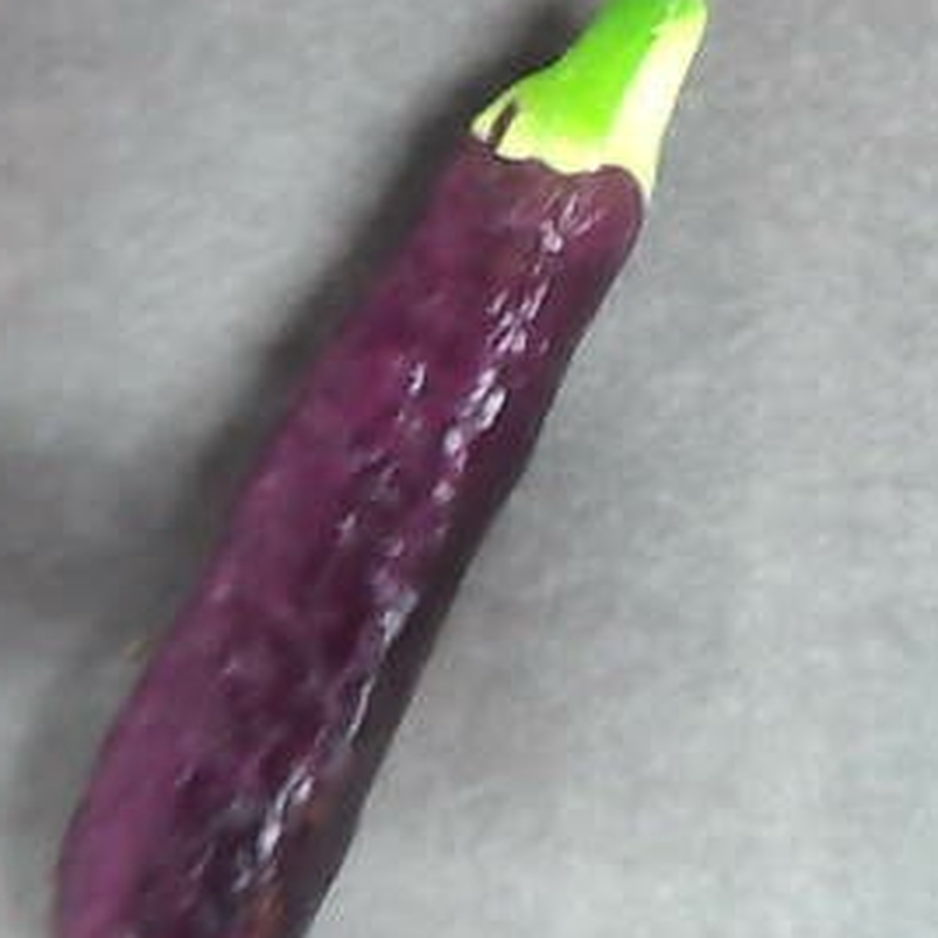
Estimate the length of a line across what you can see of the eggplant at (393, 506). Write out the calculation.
Real span ≈ 3.4 cm
Opposite edges: (266, 446), (475, 545)
Apparent span = √((475 - 266)² + (545 - 446)²) = 231 px
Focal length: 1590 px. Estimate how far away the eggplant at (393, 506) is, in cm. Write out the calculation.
Depth = focal length · real span / apparent span = 1590 · 3.4 / 231 = 23.4 cm
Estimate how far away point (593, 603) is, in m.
0.25
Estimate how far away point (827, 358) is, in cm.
23.7
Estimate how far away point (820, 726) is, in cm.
24.6
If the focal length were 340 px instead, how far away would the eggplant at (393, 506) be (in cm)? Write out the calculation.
Depth = focal length · real span / apparent span = 340 · 3.4 / 231 = 5.0 cm
